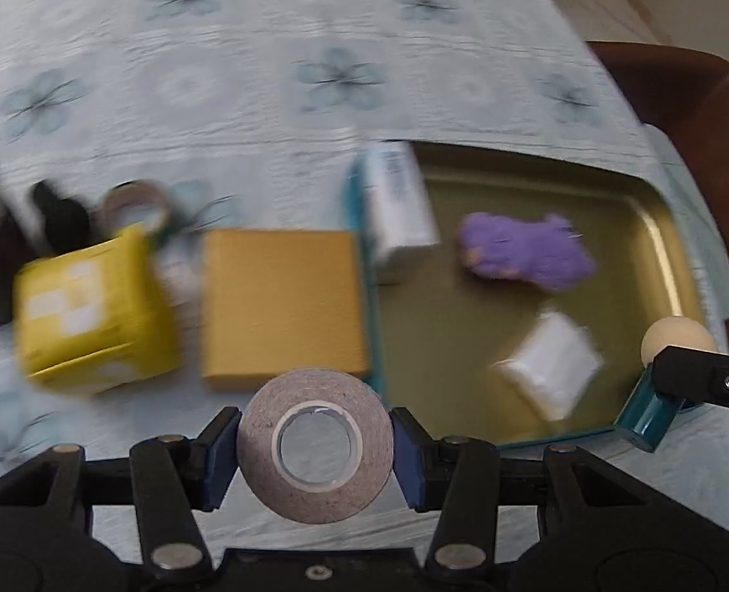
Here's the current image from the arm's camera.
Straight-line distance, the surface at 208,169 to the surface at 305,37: 17.0 centimetres.
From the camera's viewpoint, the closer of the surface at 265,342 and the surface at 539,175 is the surface at 265,342.
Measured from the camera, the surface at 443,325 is 31.3 centimetres away.
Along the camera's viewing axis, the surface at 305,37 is 38.6 centimetres out.
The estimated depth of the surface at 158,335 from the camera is 21.0 centimetres.
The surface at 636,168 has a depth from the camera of 43.7 centimetres.
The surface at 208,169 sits 31.3 centimetres from the camera.
